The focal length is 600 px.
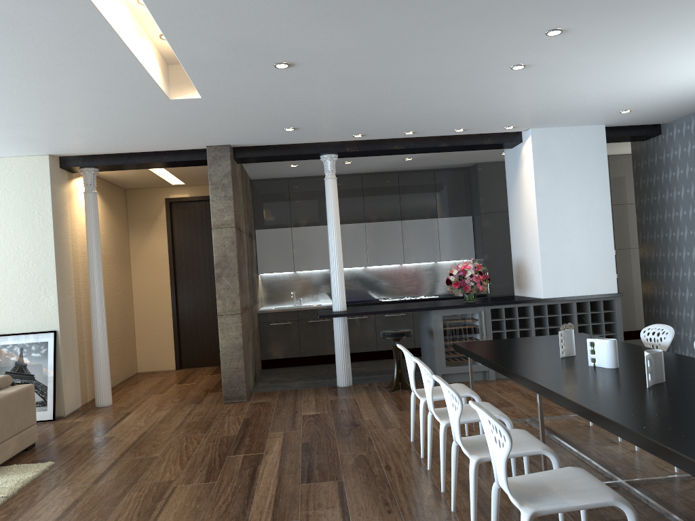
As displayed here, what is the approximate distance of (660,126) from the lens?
7679 millimetres

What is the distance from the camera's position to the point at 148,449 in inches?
208

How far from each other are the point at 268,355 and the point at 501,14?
6.60m

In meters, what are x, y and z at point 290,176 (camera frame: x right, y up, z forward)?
(-0.91, 1.35, 9.60)

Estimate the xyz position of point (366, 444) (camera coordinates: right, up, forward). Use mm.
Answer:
(160, -1520, 4965)

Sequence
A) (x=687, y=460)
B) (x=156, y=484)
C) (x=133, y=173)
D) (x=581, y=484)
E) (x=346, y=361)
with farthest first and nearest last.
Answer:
1. (x=133, y=173)
2. (x=346, y=361)
3. (x=156, y=484)
4. (x=581, y=484)
5. (x=687, y=460)

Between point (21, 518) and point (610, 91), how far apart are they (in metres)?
6.03

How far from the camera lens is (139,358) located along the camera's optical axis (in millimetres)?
9757

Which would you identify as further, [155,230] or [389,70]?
[155,230]

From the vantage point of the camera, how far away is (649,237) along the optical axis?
8.12 m

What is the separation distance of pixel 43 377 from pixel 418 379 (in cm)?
439

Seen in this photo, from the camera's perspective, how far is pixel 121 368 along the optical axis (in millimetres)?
8944

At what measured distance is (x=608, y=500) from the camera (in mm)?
2442

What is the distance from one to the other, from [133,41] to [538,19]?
8.83 ft

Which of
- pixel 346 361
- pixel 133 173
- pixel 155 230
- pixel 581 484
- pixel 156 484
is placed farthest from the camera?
pixel 155 230

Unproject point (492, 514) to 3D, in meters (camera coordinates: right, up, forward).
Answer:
(0.68, -1.19, 2.81)

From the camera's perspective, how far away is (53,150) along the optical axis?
6682mm

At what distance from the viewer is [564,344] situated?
13.9 feet

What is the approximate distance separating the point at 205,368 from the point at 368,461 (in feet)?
19.0

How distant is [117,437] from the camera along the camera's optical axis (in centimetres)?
574

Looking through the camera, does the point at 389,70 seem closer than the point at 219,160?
Yes

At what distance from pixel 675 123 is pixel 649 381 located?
5.39 meters

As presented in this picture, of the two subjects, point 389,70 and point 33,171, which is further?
point 33,171
